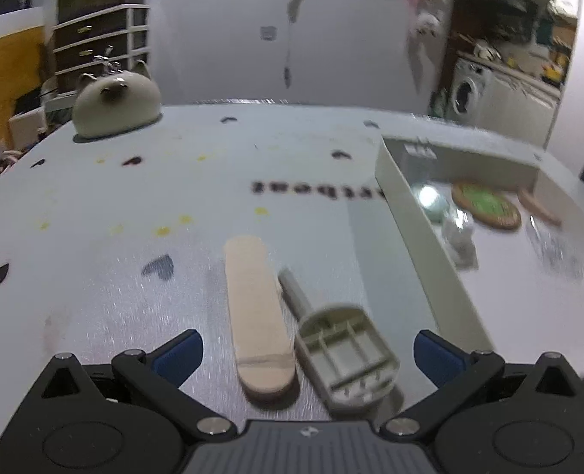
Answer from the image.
1. does the stick seen at column 255, row 310 sit closer to the lens than the worktop seen at column 95, row 211 does
Answer in JSON.
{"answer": true}
2. Give the depth of point column 528, row 120 relative to the camera. Report lengths in millimeters. Answer in JSON.
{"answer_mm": 1673}
3. What distance is point column 59, row 271 from the camera at (millimeters)? Answer in JSON.
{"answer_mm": 233}
4. i need the depth for point column 419, row 373
Report lengths in millimeters. Answer in JSON.
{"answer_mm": 180}
5. is point column 299, row 38 behind point column 82, row 133 depth-wise
Answer in JSON.
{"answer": true}
6. What distance separates point column 557, row 177 from the camera (millimeters)? Answer in JSON.
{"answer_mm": 487}
7. Estimate the distance that separates the worktop seen at column 95, row 211 and point column 557, row 177. Report lengths in millimeters. Answer in JSON.
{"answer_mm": 790}
